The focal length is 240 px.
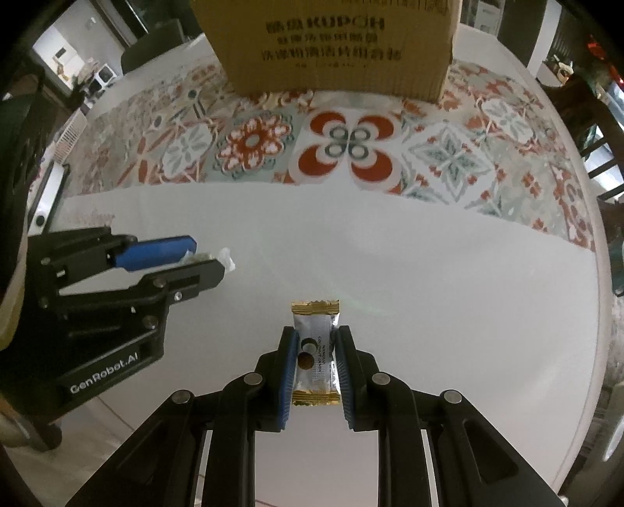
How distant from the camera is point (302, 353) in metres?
0.110

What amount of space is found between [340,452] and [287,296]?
0.374ft

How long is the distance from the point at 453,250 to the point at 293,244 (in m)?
0.112

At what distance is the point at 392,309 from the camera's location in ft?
0.473

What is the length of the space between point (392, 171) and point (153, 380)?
26.2 cm

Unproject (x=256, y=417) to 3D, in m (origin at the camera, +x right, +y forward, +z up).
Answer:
(-0.018, 0.062, -0.045)

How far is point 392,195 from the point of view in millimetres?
163

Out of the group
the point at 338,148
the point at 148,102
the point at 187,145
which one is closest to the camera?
the point at 338,148

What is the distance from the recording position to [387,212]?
0.525 feet

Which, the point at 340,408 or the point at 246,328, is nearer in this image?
the point at 340,408

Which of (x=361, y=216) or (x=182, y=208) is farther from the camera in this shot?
(x=182, y=208)

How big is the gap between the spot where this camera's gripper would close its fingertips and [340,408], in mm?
54

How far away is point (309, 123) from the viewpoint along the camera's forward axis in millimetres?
193

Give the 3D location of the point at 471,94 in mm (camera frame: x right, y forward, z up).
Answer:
(181, 179, 202)

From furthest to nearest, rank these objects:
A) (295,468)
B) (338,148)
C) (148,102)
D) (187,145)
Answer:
(148,102), (187,145), (338,148), (295,468)

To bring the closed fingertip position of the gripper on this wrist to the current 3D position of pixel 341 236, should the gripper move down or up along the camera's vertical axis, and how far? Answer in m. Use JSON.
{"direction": "up", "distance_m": 0.058}

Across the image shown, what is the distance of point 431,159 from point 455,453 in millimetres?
194

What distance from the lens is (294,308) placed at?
11.9cm

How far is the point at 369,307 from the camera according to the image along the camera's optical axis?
5.77 inches

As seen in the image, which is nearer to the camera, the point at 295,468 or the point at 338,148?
the point at 295,468

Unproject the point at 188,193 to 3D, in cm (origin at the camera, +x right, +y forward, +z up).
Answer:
(-11.9, 19.6, 7.1)

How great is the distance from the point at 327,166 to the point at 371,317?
118mm

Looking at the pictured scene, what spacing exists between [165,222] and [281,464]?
0.741ft

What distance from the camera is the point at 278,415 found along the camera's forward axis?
62 millimetres

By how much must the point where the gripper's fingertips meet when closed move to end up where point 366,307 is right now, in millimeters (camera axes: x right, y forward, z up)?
(30, 18, 12)

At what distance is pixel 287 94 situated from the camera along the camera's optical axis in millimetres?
211

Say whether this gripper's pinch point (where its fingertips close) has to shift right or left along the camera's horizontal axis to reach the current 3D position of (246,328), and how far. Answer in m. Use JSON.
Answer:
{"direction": "left", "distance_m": 0.048}
